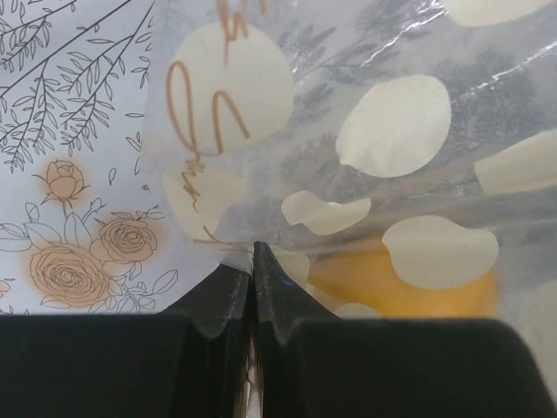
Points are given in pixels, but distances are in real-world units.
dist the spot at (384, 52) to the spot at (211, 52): 7 centimetres
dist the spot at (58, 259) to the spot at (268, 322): 16 centimetres
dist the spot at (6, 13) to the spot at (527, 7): 19 centimetres
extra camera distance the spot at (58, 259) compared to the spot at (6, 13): 6 centimetres
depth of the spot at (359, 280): 18 centimetres
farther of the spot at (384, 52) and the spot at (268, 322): the spot at (384, 52)
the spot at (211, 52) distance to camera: 14 centimetres
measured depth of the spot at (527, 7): 14 centimetres
